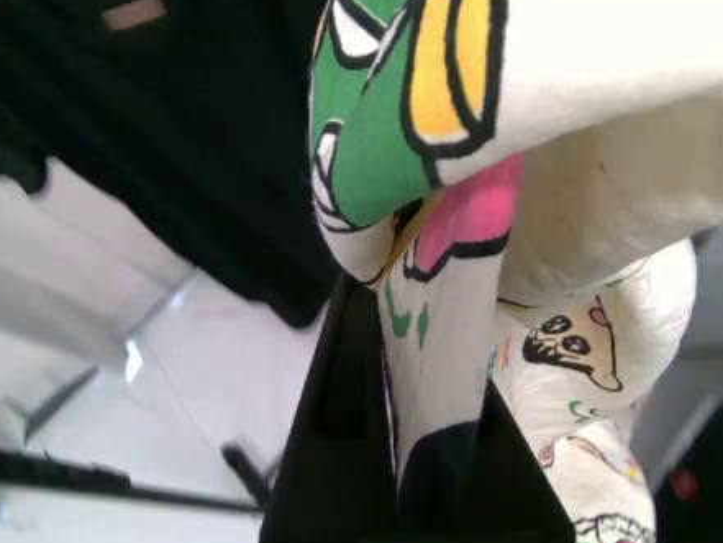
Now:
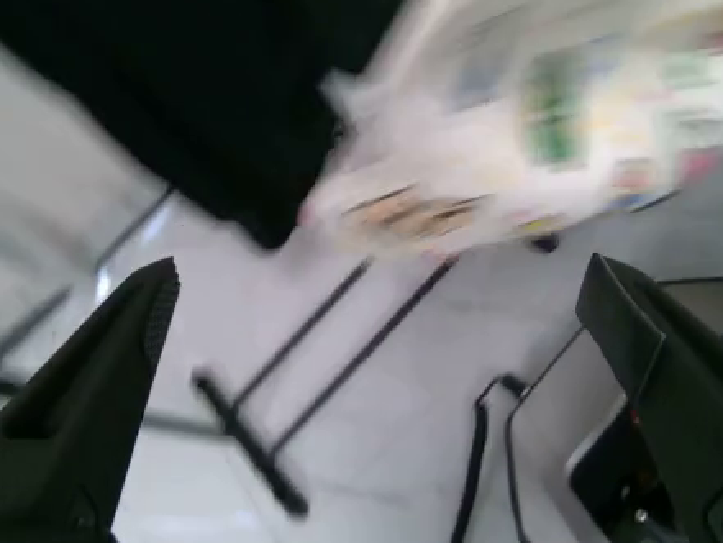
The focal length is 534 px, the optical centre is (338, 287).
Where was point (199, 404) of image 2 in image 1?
[230, 481]
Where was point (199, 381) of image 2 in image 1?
[229, 456]
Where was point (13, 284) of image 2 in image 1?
[43, 364]
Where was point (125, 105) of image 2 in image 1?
[178, 210]
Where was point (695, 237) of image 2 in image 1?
[718, 301]
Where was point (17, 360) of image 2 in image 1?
[46, 434]
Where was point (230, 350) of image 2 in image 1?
[260, 423]
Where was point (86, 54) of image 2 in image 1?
[148, 170]
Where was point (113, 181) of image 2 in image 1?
[144, 260]
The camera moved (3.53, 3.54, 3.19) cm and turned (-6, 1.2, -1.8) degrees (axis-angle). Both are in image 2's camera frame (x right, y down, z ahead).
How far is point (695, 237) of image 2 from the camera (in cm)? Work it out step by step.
Same point in image 1: (718, 301)
Lens distortion: small
Without the rotation = (718, 301) rotated by (6, -1.2, 1.8) degrees = (702, 257)
Shift in y = 257 - 237 = 20 px
Pixels from centre = 257 - 287 = -30 px
Depth = (focal length · move down - pixels from centre · move ahead) / shift = (534 · 3.54 - (-30) · 3.19) / 20 = (1890.36 - (-95.7)) / 20 = 1986.06 / 20 = 99.3 cm
